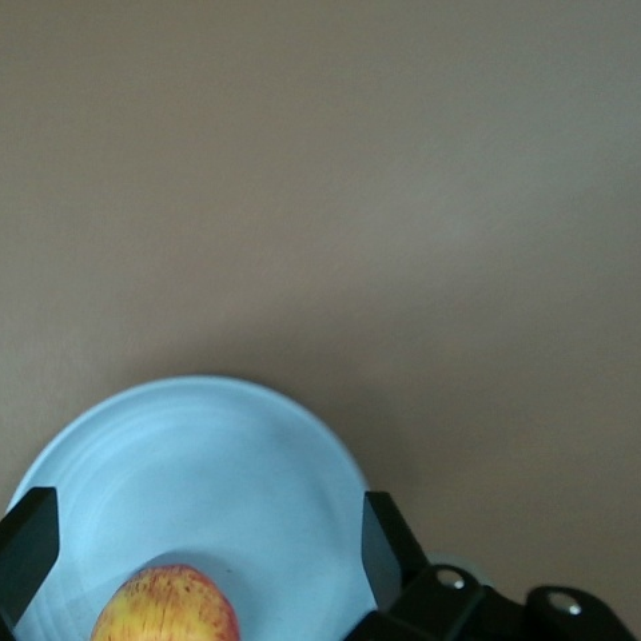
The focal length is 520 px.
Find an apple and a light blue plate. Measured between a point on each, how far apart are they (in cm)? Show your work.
Apple: pixel (167, 601), depth ~ 23.4 cm
Light blue plate: pixel (208, 473), depth ~ 28.7 cm
Gap across the image ~ 4.7 cm
Depth gap = 28.7 - 23.4 = 5.3 cm
Straight-line distance = sqrt(gap across the image**2 + depth gap**2) = sqrt(4.7**2 + 5.3**2) = 7.1 cm
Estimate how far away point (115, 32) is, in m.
0.310
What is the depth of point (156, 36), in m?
0.313
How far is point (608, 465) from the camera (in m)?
0.326
